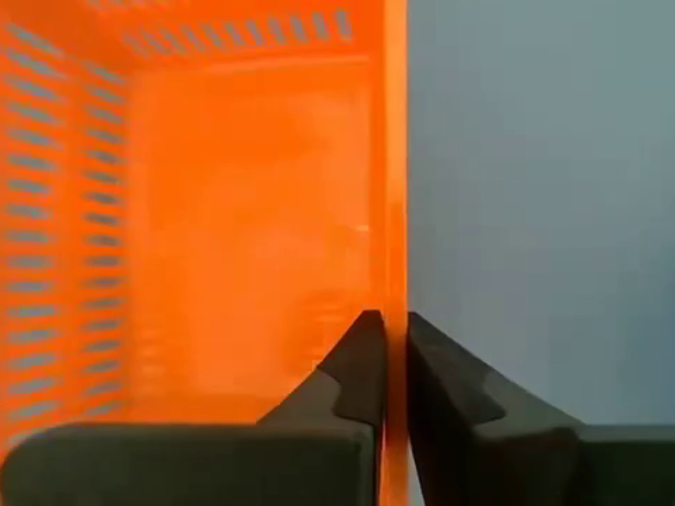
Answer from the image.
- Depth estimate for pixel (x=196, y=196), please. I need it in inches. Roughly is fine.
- 6 in
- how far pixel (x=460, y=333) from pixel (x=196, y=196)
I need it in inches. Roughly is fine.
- 4 in
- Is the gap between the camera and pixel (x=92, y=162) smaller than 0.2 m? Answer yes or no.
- yes
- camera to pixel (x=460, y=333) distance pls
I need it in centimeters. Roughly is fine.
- 17 cm
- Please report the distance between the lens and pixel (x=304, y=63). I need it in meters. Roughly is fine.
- 0.16 m
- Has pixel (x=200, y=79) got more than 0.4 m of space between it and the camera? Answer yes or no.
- no
